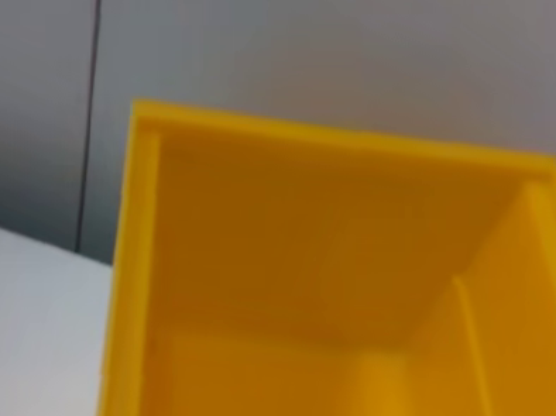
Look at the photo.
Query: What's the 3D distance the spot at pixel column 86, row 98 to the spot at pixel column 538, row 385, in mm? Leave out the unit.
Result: 199
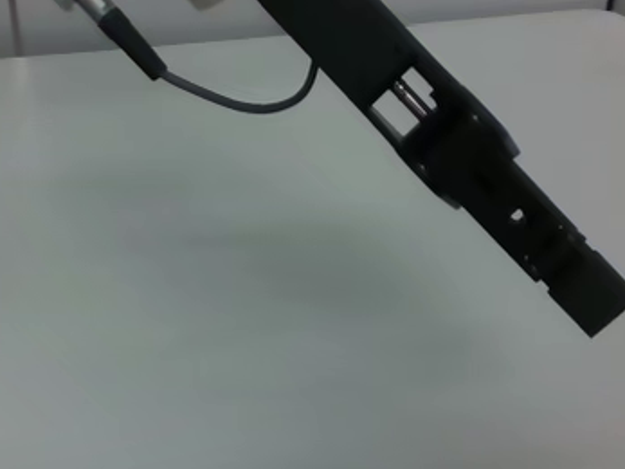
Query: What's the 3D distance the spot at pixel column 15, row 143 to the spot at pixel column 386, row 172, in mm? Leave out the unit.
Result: 218
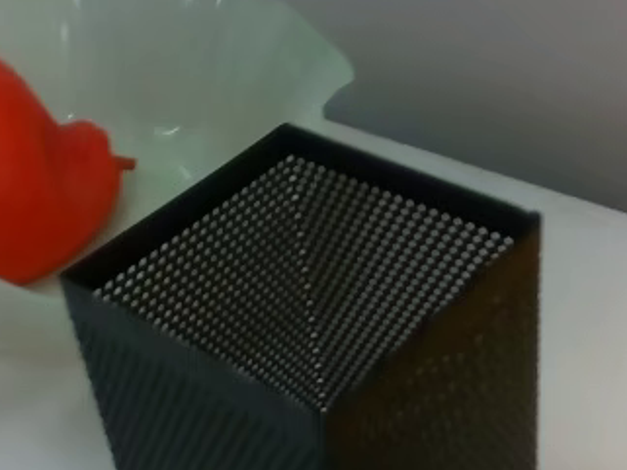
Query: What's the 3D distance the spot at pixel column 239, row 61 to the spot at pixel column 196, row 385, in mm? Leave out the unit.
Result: 251
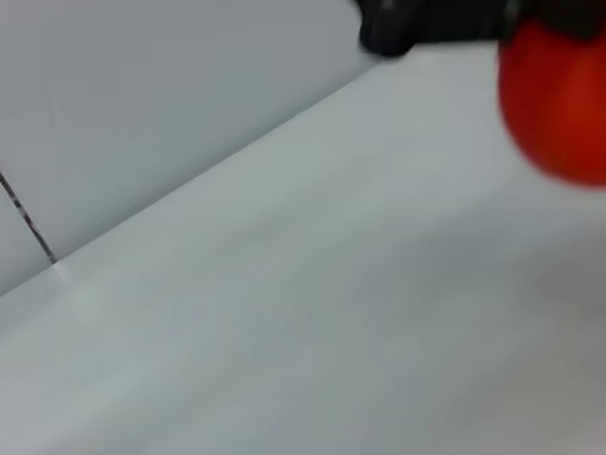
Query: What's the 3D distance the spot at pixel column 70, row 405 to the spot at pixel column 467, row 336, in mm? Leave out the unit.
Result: 256
